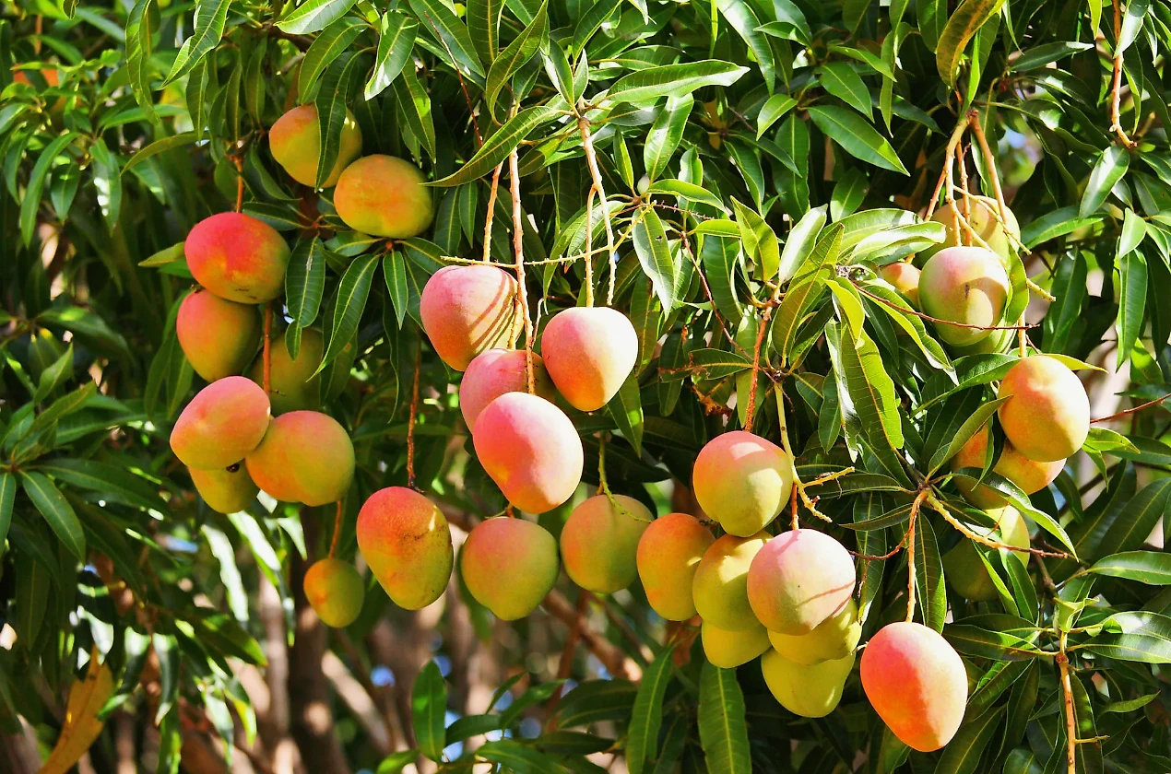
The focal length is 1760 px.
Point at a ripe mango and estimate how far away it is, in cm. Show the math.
Pixel: (406, 545)
Edges: (385, 488), (428, 604)
Size in the image = √((428 - 385)² + (604 - 488)²) = 124 px
Real size ≈ 10.5 cm
Distance = focal length × real size / size in the image = 1760 × 10.5 / 124 = 149.0 cm
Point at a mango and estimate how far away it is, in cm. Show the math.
Pixel: (915, 684)
Edges: (889, 624), (941, 746)
Size in the image = √((941 - 889)² + (746 - 624)²) = 133 px
Real size ≈ 9.8 cm
Distance = focal length × real size / size in the image = 1760 × 9.8 / 133 = 129.7 cm
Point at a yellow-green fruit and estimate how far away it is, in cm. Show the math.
Pixel: (672, 563)
Edges: (667, 618), (677, 513)
Size in the image = √((677 - 667)² + (618 - 513)²) = 105 px
Real size ≈ 8.6 cm
Distance = focal length × real size / size in the image = 1760 × 8.6 / 105 = 144.2 cm
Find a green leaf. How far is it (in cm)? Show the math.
Pixel: (857, 136)
Edges: (811, 106), (906, 171)
Size in the image = √((906 - 811)² + (171 - 106)²) = 115 px
Real size ≈ 10.7 cm
Distance = focal length × real size / size in the image = 1760 × 10.7 / 115 = 163.8 cm
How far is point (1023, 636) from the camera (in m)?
1.474
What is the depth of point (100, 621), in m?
2.143
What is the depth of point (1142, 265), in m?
1.622
